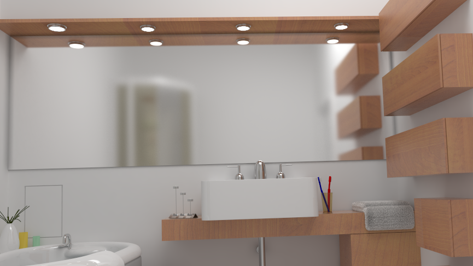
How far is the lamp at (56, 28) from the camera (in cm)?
305.3
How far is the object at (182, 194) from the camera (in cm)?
297.5
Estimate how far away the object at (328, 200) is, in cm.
309.8
